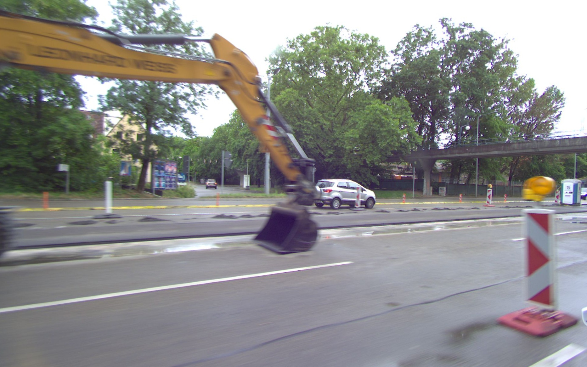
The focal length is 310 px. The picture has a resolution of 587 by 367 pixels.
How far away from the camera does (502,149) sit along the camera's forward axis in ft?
105

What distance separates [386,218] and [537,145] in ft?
85.8

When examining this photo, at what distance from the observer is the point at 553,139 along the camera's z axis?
28082 millimetres

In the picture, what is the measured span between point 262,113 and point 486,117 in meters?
44.9

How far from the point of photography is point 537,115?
4666 centimetres

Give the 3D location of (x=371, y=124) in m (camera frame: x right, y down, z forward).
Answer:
(9.56, -7.03, 38.31)

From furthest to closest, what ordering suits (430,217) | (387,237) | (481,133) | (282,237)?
(481,133) > (430,217) > (387,237) > (282,237)

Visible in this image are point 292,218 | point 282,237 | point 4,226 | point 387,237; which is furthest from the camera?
point 387,237

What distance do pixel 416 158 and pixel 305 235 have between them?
138 ft

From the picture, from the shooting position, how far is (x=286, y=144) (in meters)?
6.93

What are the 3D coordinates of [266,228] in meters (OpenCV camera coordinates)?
(-0.68, 1.06, 7.60)

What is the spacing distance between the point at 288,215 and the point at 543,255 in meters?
4.67

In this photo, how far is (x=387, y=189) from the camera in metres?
40.7

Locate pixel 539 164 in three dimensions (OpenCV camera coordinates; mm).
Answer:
(39949, -2921, 50110)

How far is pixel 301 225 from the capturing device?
6.78 m

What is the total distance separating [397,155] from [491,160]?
1413 cm

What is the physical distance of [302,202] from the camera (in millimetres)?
7233

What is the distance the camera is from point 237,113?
665 cm

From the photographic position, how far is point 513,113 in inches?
1987

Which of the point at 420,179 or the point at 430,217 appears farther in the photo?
the point at 420,179

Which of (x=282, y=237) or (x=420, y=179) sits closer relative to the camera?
(x=282, y=237)

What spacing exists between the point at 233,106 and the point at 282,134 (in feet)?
3.90

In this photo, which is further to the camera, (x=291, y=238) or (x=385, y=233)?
(x=385, y=233)
